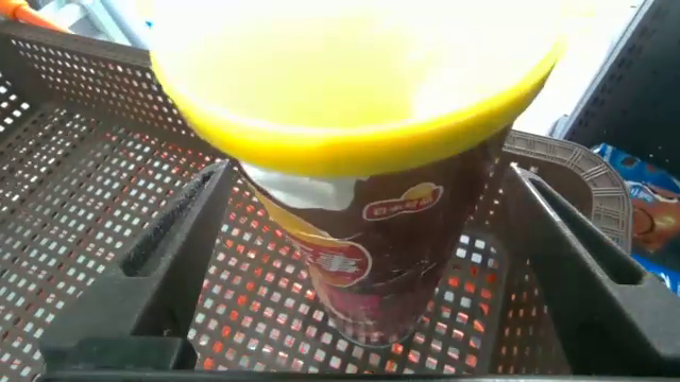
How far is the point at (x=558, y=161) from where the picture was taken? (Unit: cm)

19 centimeters

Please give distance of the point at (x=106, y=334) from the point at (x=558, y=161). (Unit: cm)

21 centimeters

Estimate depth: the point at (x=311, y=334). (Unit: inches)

9 inches

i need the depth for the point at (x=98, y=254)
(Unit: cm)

27 centimeters

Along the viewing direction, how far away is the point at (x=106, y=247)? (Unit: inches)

11 inches

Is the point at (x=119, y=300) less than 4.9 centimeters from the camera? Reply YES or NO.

NO

